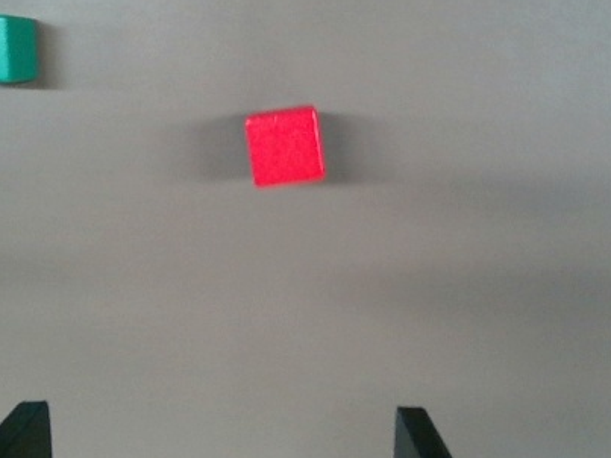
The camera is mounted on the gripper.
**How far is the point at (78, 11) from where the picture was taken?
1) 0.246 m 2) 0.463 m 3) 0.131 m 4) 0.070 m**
2

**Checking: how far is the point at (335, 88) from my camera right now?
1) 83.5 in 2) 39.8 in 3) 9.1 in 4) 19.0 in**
4

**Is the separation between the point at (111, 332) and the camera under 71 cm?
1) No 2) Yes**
2

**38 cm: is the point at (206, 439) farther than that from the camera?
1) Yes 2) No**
1

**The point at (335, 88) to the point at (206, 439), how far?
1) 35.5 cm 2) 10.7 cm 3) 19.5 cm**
1

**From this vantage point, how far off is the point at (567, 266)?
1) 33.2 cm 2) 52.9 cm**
2

